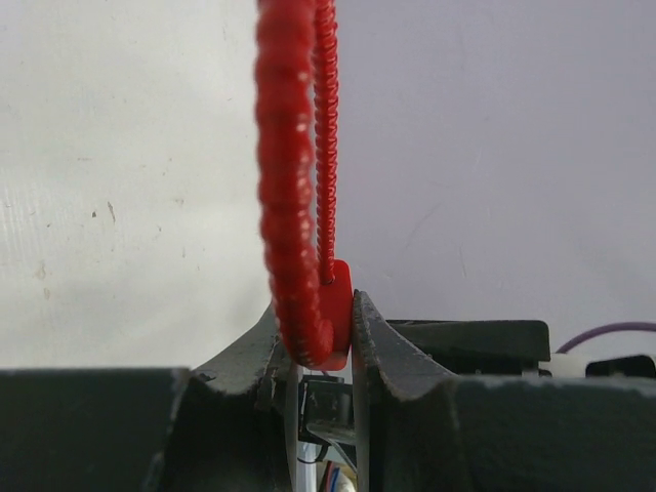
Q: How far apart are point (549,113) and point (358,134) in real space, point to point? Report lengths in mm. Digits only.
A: 329
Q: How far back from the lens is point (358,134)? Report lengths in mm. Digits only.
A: 747
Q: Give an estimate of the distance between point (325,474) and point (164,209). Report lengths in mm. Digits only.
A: 1054
